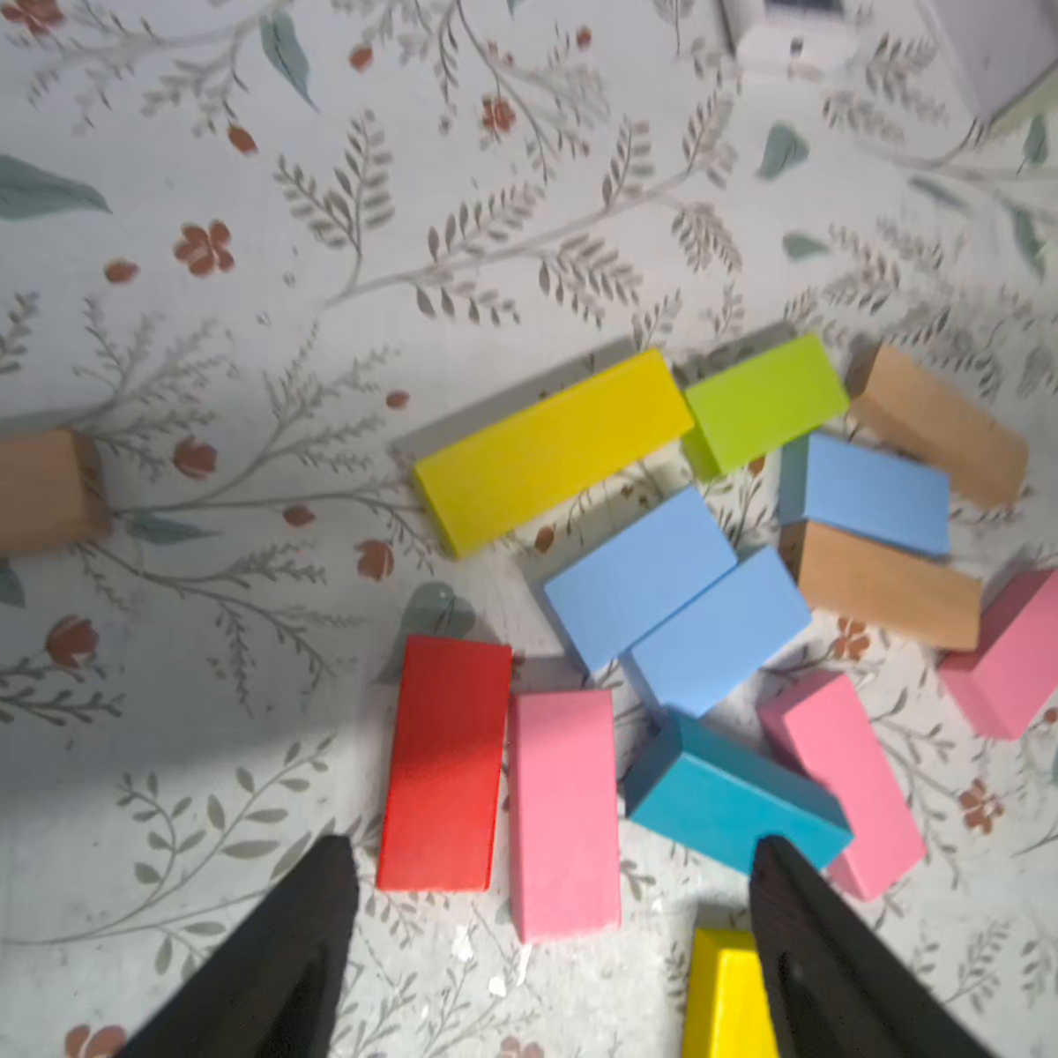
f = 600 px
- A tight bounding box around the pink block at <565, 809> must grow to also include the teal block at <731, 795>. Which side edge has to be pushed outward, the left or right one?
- right
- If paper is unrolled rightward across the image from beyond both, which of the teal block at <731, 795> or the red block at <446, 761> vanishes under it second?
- the teal block
